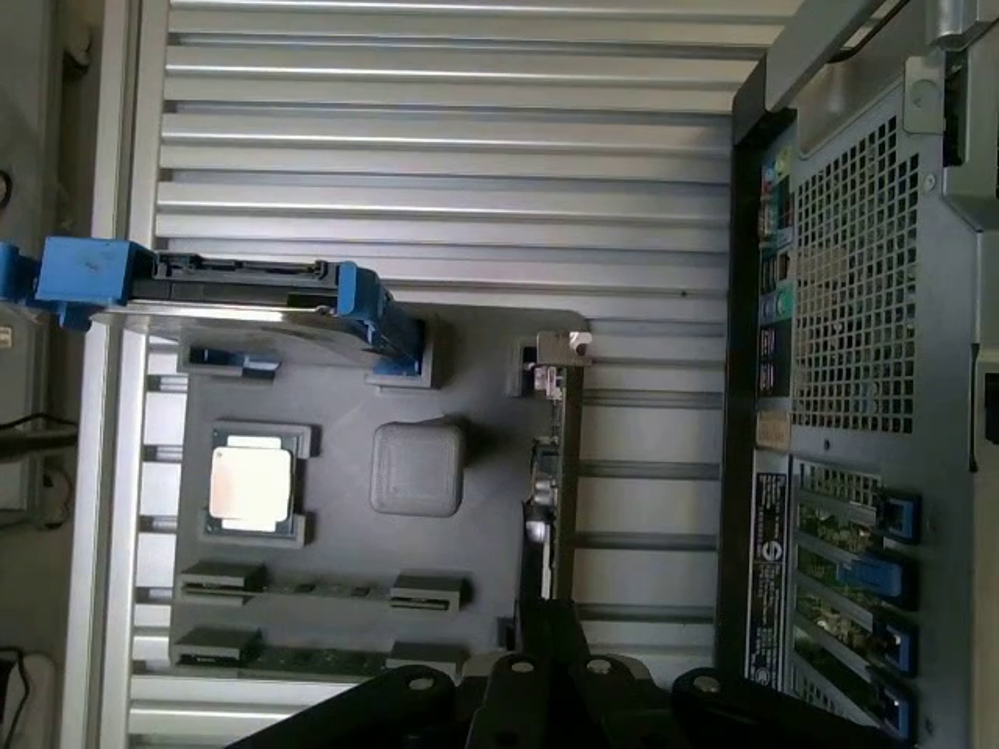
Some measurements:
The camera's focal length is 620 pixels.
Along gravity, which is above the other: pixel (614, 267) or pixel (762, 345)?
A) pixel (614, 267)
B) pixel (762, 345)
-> B
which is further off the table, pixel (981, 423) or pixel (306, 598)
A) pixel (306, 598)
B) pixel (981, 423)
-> B
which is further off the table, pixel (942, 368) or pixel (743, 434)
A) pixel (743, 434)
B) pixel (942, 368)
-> B
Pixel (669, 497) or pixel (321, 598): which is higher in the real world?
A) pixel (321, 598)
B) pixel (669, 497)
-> A
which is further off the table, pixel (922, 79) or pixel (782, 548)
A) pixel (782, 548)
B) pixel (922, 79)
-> B
